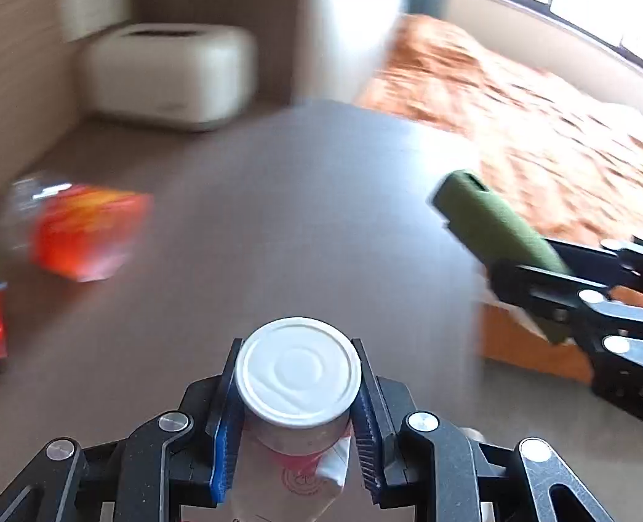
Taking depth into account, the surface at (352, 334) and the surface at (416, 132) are 0.28 metres apart.
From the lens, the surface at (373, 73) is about 0.96 metres away.
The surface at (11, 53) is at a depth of 0.22 metres.
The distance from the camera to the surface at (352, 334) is 0.23 metres.
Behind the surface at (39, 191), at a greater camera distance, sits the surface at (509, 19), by 1.51 metres.
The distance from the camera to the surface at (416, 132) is 0.41 metres.
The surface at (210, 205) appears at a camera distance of 0.29 metres.
